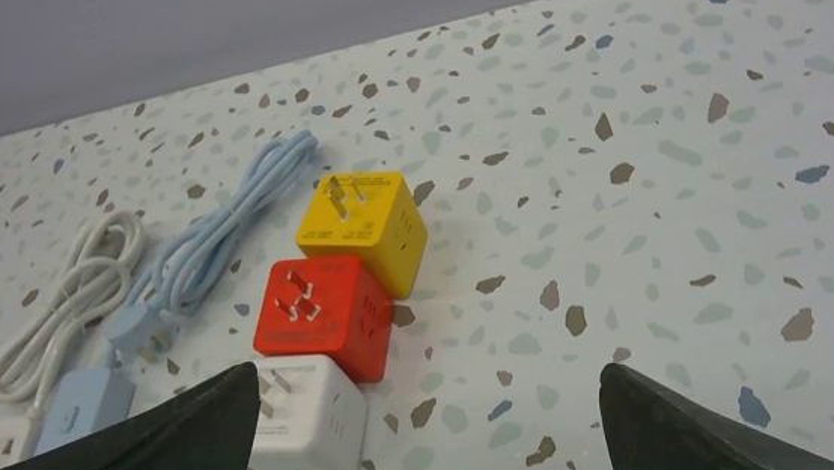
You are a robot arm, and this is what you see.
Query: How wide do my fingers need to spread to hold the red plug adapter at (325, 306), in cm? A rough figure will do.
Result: About 8 centimeters across.
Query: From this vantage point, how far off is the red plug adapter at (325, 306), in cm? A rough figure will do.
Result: About 34 centimeters from the camera.
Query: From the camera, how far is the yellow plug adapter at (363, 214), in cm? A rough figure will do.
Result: I'd estimate 36 centimeters.
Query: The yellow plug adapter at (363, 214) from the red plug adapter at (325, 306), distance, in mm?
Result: Estimated: 64 millimeters.
